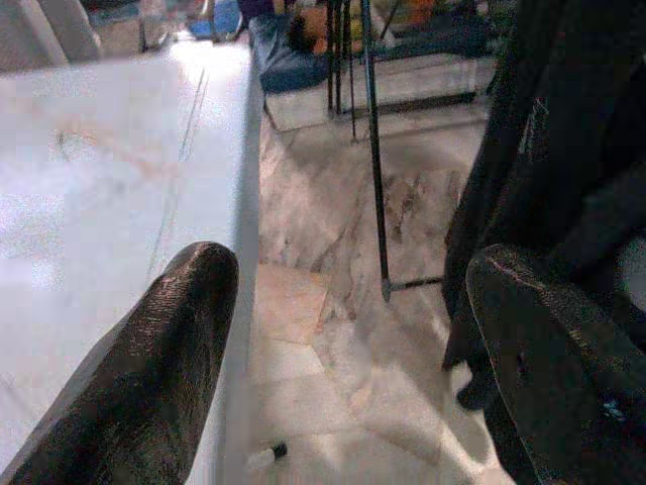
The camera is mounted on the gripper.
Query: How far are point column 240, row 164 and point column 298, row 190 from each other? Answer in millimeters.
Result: 980
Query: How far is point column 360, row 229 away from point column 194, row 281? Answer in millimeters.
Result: 1013
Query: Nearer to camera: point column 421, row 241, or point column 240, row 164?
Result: point column 240, row 164
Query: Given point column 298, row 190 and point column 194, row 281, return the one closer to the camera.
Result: point column 194, row 281
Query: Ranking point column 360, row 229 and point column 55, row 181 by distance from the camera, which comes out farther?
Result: point column 360, row 229
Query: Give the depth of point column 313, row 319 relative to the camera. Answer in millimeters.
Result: 928
